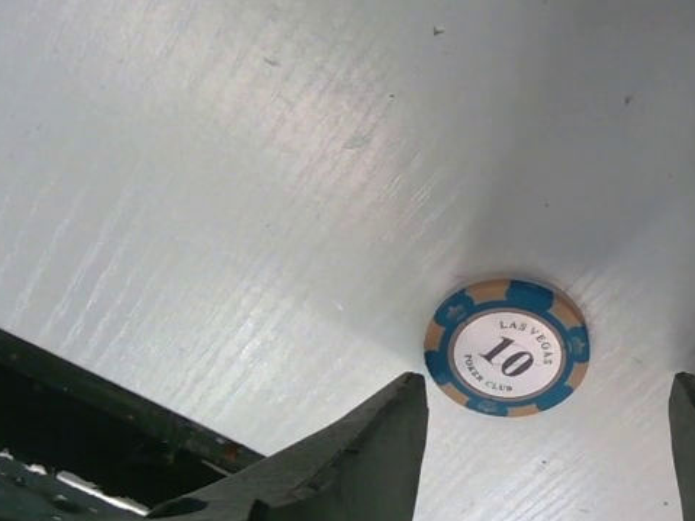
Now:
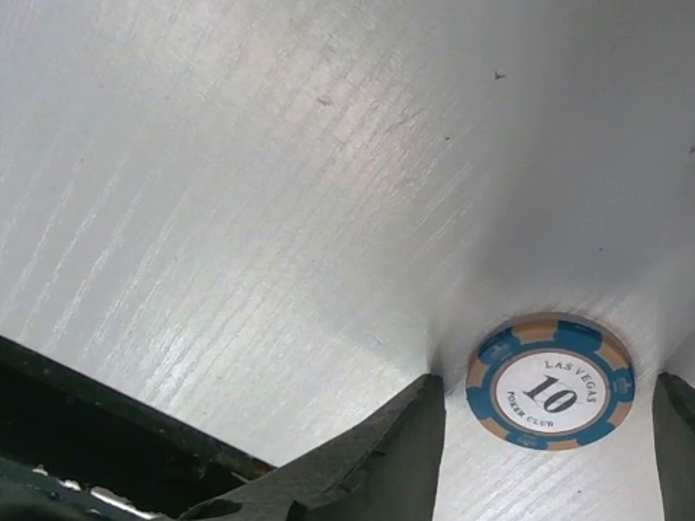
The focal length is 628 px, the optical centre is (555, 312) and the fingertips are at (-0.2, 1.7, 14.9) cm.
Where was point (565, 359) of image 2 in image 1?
[519, 319]
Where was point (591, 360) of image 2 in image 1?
[544, 319]
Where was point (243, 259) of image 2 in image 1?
[199, 224]
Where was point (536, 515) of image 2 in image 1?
[502, 489]
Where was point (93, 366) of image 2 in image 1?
[57, 340]
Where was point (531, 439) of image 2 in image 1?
[491, 405]
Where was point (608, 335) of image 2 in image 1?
[560, 294]
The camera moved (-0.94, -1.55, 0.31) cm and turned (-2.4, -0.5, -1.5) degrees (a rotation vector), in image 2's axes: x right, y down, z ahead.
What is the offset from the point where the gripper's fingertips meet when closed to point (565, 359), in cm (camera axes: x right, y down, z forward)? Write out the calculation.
In image 1: (519, 319)
Lens distortion: small
With the camera's turn undone = (519, 319) rotated by (2.4, 0.5, 1.5) degrees = (525, 292)
Shift in y = 292 - 359 = -67 px
Pixels from centre = 292 - 312 = -20 px
Depth = (focal length × move down - pixels from centre × move ahead) / shift = (628 × (-1.55) - (-20) × 0.31) / (-67) = (-973.4 - (-6.2)) / (-67) = -967.2 / (-67) = 14.4 cm
Right of the camera = (x - centre x) × depth / focal length = (565 - 555) × 14.4 / 628 = 0.2 cm
Down from the camera = (y - centre y) × depth / focal length = (359 - 312) × 14.4 / 628 = 1.1 cm
From the fingertips = (right, down, depth) - fingertips = (0.2, 1.1, 14.4) - (-0.2, 1.7, 14.9) = (0.4, -0.6, -0.5) cm
If I closed now, would that point be between the fingertips? yes
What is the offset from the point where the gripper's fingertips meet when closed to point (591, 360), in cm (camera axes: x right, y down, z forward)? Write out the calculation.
In image 1: (544, 319)
Lens distortion: small
With the camera's turn undone = (544, 319) rotated by (2.4, 0.5, 1.5) degrees = (550, 292)
Shift in y = 292 - 360 = -68 px
Pixels from centre = 292 - 312 = -20 px
Depth = (focal length × move down - pixels from centre × move ahead) / shift = (628 × (-1.55) - (-20) × 0.31) / (-68) = (-973.4 - (-6.2)) / (-68) = -967.2 / (-68) = 14.2 cm
Right of the camera = (x - centre x) × depth / focal length = (591 - 555) × 14.2 / 628 = 0.8 cm
Down from the camera = (y - centre y) × depth / focal length = (360 - 312) × 14.2 / 628 = 1.1 cm
From the fingertips = (right, down, depth) - fingertips = (0.8, 1.1, 14.2) - (-0.2, 1.7, 14.9) = (1.0, -0.6, -0.7) cm
If I closed now, would that point be between the fingertips? yes
